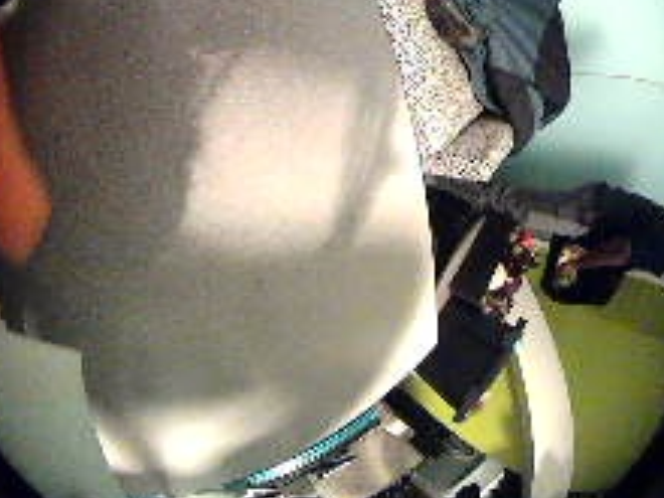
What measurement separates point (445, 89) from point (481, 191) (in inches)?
22.23

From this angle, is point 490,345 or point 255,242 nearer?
point 255,242

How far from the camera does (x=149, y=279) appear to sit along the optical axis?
5.9cm

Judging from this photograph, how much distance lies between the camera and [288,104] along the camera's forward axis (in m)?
0.061

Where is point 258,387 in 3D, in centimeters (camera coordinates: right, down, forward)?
(-3.4, 6.9, 10.2)

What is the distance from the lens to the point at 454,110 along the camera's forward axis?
1.879 ft

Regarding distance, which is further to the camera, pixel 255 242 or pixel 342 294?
pixel 342 294

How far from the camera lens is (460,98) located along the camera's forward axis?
57.3cm

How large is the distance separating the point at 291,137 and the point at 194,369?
0.098 metres

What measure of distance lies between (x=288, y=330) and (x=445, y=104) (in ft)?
2.397

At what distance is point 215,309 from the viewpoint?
7.5cm

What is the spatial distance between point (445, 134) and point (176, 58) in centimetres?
72.8

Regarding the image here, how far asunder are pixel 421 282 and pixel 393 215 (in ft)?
0.194

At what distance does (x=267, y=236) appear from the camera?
0.075 m

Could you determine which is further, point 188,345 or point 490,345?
point 490,345

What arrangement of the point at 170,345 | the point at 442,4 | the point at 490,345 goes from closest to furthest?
the point at 170,345 < the point at 442,4 < the point at 490,345

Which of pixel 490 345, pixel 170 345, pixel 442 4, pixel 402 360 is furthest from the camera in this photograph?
pixel 490 345

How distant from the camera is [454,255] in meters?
0.817

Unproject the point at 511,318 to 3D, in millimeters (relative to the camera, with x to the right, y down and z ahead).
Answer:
(752, 336, 811)

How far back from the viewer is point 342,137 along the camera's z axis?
7.5 cm

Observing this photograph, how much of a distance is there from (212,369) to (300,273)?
5.6 centimetres

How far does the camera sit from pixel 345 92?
69 millimetres

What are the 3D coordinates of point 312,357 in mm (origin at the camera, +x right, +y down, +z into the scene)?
(-9, 55, 112)
